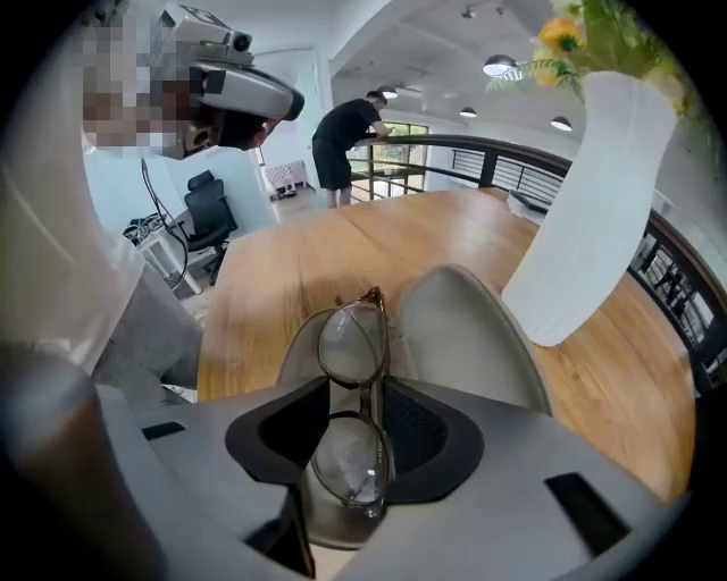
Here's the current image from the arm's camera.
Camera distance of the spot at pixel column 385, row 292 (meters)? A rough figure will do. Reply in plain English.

It's 0.20 m away.

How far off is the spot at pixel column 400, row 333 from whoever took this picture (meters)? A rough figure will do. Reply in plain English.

Somewhere near 0.16 m.

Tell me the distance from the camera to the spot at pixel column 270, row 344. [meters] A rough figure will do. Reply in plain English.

It's about 0.16 m away.

